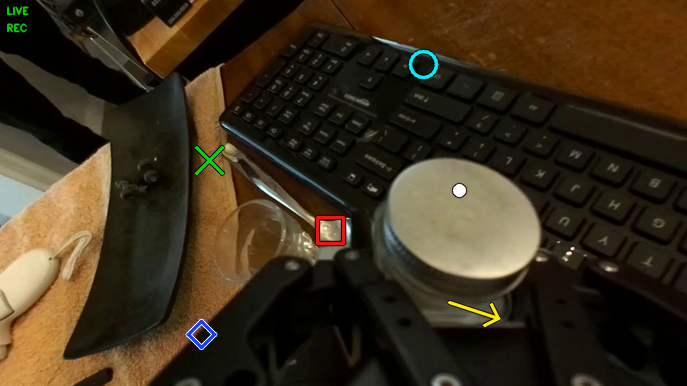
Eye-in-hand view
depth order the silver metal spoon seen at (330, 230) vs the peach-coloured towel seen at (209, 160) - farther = the peach-coloured towel
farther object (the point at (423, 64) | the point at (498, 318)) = the point at (423, 64)
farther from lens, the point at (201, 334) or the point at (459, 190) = the point at (459, 190)
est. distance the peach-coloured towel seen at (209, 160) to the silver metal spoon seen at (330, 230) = 165 mm
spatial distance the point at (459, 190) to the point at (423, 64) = 198 mm
